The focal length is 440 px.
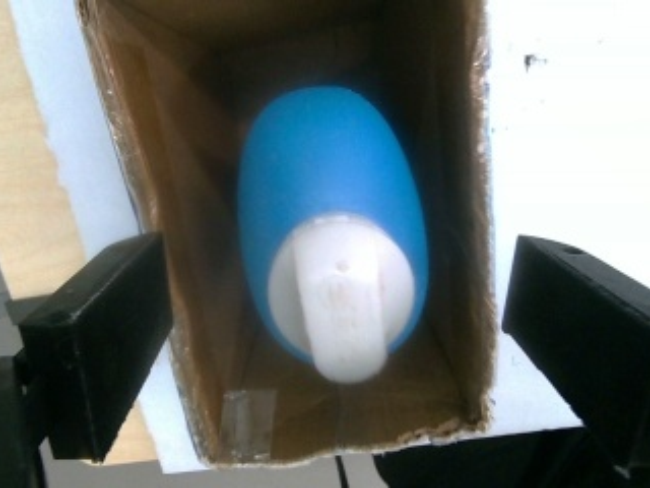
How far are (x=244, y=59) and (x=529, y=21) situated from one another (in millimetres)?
167

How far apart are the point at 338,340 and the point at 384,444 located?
0.245ft

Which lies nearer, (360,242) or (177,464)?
(360,242)

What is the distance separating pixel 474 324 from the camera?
5.35 inches

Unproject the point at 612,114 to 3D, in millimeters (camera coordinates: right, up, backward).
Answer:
(172, 77, -275)

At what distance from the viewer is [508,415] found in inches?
12.93

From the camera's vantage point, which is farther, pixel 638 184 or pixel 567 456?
pixel 567 456

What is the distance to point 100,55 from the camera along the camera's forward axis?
0.369ft

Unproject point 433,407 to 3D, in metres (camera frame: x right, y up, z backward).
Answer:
(0.037, -0.056, -0.153)

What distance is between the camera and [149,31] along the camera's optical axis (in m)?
0.145

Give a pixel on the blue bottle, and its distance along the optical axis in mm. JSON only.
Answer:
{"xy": [332, 218], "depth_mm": 94}

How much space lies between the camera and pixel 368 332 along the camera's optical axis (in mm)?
90

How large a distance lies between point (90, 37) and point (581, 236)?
0.295 metres

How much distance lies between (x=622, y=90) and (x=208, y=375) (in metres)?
0.282

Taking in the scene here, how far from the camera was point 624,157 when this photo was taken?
0.281m

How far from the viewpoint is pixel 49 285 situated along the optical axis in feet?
1.066

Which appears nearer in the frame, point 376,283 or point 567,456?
point 376,283

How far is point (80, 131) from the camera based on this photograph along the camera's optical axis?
28.2cm
